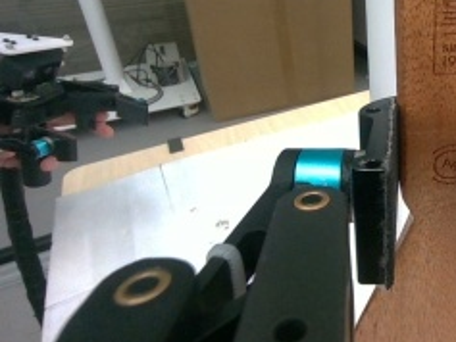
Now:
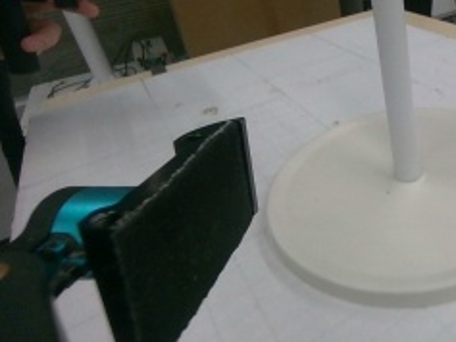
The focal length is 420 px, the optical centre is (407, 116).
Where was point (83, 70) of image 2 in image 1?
[97, 67]
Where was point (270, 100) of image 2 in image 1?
hidden
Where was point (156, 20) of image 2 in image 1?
[172, 25]
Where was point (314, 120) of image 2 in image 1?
hidden
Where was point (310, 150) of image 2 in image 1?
hidden
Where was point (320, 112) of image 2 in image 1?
hidden
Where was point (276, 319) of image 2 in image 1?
out of view
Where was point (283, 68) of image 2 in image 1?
hidden
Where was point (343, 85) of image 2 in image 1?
hidden
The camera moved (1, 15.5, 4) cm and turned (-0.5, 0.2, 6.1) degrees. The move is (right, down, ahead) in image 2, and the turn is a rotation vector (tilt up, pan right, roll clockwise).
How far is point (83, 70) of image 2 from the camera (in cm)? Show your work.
Same point in image 1: (97, 67)
Lens distortion: small
Without the rotation = (97, 67) rotated by (0.5, -0.2, -6.1) degrees = (91, 97)
Parallax in y = 97 - 70 = 27 px
Pixels from centre = 97 - 116 = -19 px
Depth = (focal length * move down - pixels from centre * move ahead) / parallax = (420 * 15.5 - (-19) * 4) / 27 = (6510 - (-76)) / 27 = 6586 / 27 = 243.9 cm
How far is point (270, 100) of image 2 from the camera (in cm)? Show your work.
Same point in image 1: hidden, so can't triangulate
Depth by eye ~ 47.4 cm
